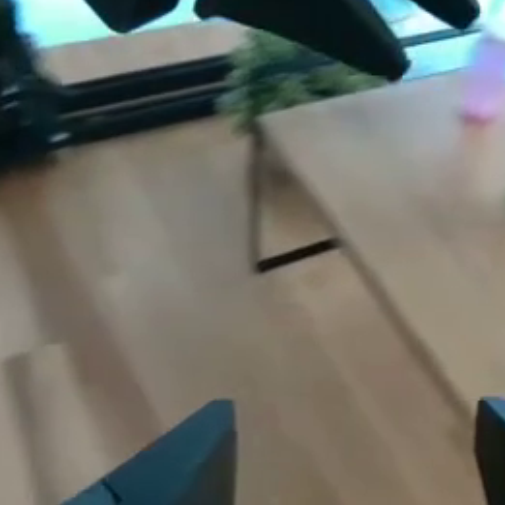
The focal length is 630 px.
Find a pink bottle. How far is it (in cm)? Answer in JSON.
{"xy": [494, 53], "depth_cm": 38.9}
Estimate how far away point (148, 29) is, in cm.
71.8
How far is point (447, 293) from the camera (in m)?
0.32
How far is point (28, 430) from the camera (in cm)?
41.3
